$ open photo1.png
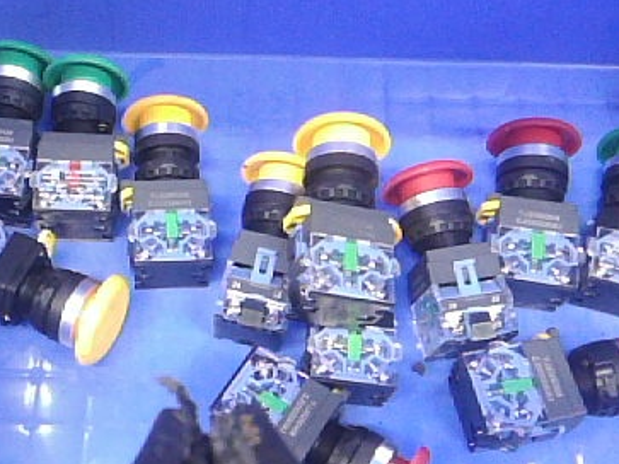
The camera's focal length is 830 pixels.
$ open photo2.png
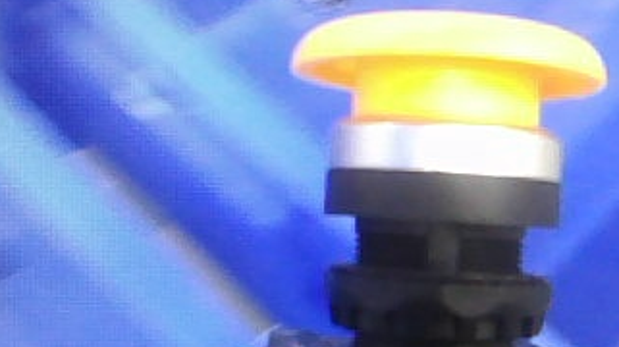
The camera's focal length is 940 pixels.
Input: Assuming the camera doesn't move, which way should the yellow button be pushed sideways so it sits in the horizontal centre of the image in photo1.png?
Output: Right
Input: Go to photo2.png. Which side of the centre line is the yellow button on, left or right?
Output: Right
